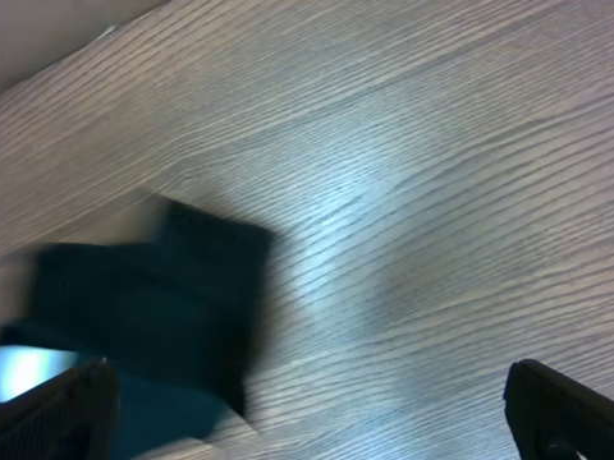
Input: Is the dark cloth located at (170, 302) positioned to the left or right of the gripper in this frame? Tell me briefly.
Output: Confirmed: left.
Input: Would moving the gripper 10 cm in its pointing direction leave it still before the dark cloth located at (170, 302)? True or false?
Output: true
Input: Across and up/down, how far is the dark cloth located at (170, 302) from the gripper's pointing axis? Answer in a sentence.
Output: Move 13.9 cm left and 16.3 cm down.
